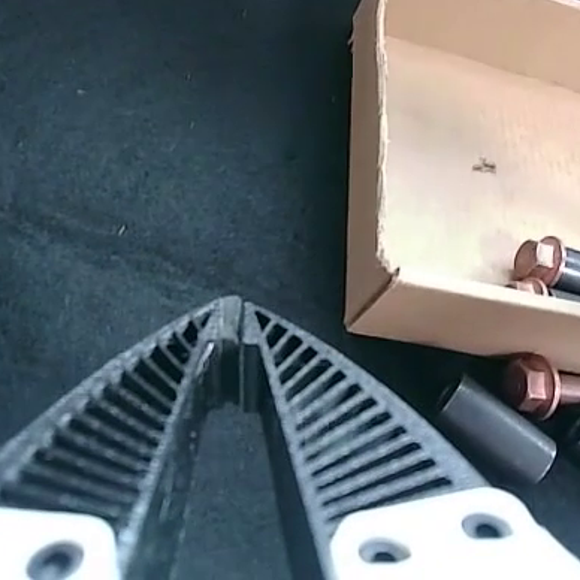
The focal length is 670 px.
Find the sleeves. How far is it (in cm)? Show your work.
Location: (498, 428)
Edges: (444, 396), (546, 472)
Span in the image = √((546 − 444)² + (472 − 396)²) = 127 px
Actual span ≈ 4.8 cm
Distance from the camera = focal length × actual span ÷ span in the image = 670 × 4.8 ÷ 127 = 25.3 cm
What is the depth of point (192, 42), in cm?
36.9
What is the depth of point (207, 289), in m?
0.280
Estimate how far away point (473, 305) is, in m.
0.258
